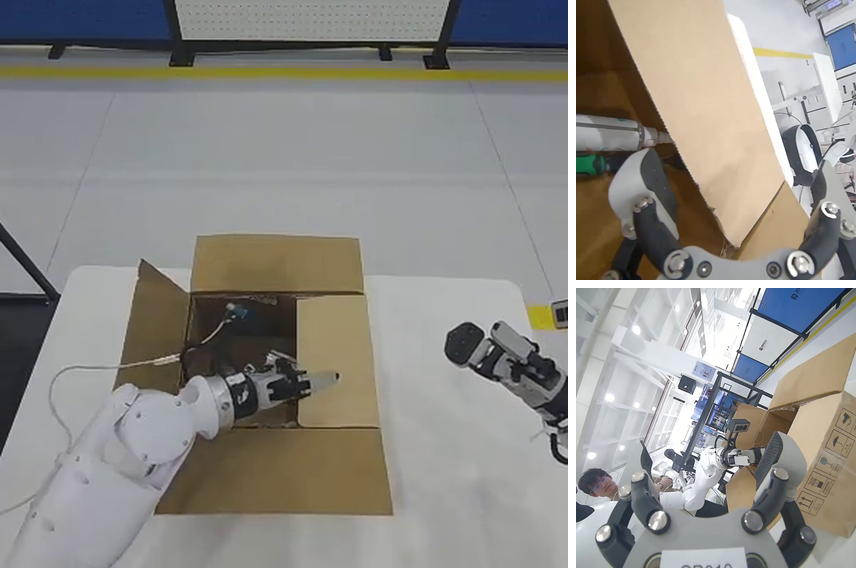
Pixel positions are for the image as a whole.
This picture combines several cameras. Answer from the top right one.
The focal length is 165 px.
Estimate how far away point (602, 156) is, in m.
0.185
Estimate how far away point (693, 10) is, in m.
0.143
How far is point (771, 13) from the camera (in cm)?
254.0
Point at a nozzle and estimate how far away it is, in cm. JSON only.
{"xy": [588, 135], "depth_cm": 16.1}
